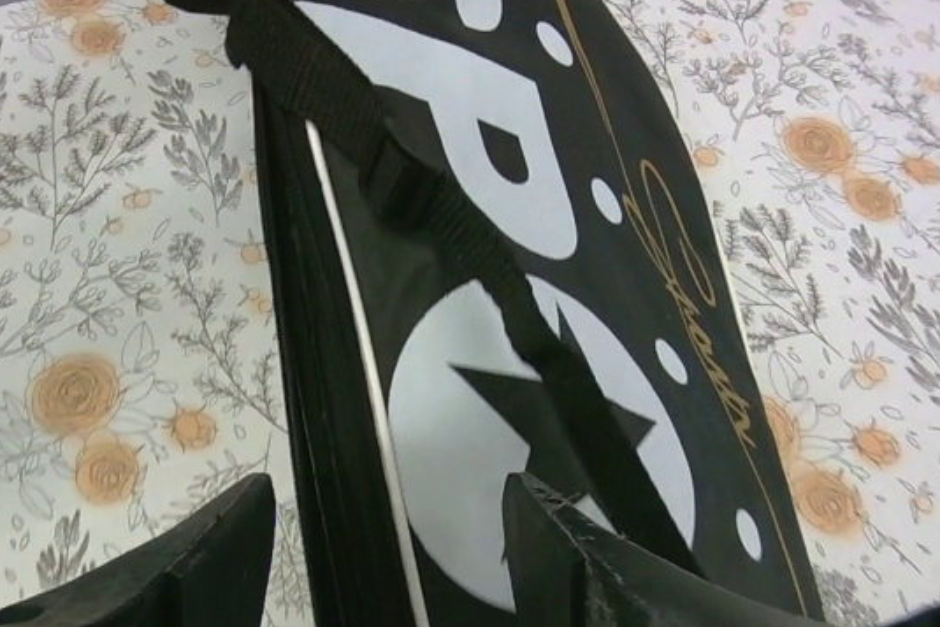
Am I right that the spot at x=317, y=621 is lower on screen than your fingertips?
yes
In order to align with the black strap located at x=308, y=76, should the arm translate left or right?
left
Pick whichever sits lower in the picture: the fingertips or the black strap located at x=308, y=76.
the fingertips
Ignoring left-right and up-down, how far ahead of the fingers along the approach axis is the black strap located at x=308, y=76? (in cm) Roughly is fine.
approximately 9cm
